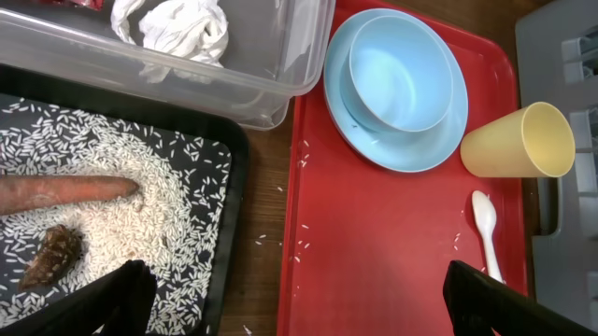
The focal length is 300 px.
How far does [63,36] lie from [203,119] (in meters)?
0.10

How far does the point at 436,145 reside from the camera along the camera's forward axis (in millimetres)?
343

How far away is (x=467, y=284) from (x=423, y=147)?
0.28m

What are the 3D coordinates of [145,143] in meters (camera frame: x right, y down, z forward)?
(-0.130, -0.022, 0.255)

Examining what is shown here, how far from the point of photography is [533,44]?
1.356 feet

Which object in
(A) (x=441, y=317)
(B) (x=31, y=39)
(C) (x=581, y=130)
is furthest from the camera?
(C) (x=581, y=130)

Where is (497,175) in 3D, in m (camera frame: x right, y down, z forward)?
(0.222, 0.007, 0.336)

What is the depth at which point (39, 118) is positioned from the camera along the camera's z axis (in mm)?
233

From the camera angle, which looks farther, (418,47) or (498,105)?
(498,105)

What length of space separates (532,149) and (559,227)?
0.364ft

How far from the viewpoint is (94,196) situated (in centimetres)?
22.2

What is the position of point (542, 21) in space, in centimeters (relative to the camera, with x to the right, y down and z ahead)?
(33.0, -20.1, 40.6)

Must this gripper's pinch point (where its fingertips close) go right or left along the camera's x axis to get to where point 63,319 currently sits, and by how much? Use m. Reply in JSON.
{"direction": "left", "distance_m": 0.047}

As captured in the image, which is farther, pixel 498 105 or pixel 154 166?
pixel 498 105

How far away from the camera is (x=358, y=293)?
0.972 feet

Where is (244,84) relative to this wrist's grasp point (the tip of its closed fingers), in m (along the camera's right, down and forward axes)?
(-0.033, -0.086, 0.092)

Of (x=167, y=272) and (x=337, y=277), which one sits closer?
(x=167, y=272)

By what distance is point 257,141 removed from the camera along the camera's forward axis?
29.0 cm

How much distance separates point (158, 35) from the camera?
0.822 feet

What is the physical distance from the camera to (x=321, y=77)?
32.1cm

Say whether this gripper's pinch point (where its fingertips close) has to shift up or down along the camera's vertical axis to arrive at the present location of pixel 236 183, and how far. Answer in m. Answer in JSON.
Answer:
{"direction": "up", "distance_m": 0.022}

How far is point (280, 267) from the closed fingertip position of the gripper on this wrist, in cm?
19.2

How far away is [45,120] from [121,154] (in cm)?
6.0

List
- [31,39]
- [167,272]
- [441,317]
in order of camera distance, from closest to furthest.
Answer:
[31,39] → [167,272] → [441,317]

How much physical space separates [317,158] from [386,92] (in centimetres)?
11.4

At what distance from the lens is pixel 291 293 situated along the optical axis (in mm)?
276

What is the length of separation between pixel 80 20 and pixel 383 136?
29.9cm
